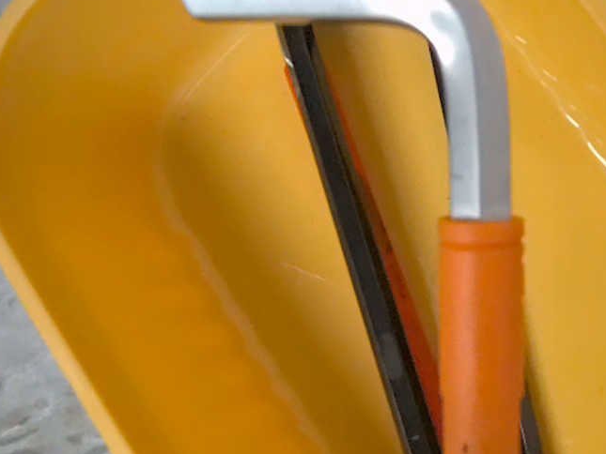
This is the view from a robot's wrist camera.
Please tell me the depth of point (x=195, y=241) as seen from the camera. 0.248 meters.
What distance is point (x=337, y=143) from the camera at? 0.210 meters.
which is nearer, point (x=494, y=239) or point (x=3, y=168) Point (x=494, y=239).
